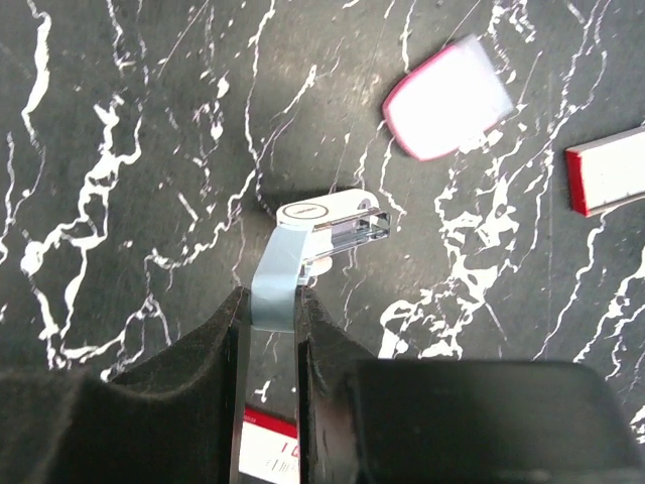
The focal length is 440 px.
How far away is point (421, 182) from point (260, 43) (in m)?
0.111

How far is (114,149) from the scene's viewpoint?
8.92 inches

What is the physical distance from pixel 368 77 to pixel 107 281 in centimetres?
18.6

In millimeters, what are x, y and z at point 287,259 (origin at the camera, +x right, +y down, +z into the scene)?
(-13, 7, 163)

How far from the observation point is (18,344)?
25.7cm

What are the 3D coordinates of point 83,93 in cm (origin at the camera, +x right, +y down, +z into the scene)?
(-12.3, -7.7, 21.7)

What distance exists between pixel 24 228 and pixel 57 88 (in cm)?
8.1

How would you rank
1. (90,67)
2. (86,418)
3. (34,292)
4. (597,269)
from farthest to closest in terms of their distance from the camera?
(597,269) → (34,292) → (90,67) → (86,418)

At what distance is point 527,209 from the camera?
0.254 metres

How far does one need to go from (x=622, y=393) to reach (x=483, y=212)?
0.544ft

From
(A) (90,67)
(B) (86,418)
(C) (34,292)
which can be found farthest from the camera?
(C) (34,292)

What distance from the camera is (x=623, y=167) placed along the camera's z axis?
0.243m

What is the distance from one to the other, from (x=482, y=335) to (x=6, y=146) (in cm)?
29.4

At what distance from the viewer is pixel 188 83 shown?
0.720 feet

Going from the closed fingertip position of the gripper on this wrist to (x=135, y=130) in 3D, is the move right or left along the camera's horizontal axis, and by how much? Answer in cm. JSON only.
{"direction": "left", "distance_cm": 8.1}

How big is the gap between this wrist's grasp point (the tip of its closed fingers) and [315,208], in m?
0.069

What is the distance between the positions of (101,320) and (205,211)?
0.095m

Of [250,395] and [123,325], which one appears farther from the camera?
[250,395]

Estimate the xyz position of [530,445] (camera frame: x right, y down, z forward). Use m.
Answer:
(0.014, 0.014, 0.031)

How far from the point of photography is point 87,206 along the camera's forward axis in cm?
23.4

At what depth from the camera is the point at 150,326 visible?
25.9 centimetres

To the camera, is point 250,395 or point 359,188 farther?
point 250,395

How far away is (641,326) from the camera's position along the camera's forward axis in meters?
0.283

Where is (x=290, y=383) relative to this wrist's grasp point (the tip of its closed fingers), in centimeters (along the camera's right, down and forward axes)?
(-0.3, 7.2, 13.0)

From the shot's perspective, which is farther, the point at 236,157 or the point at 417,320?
the point at 417,320

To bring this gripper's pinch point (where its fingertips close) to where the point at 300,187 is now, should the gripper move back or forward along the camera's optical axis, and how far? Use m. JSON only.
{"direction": "forward", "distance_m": 0.092}

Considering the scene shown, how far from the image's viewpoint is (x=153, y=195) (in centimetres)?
23.5
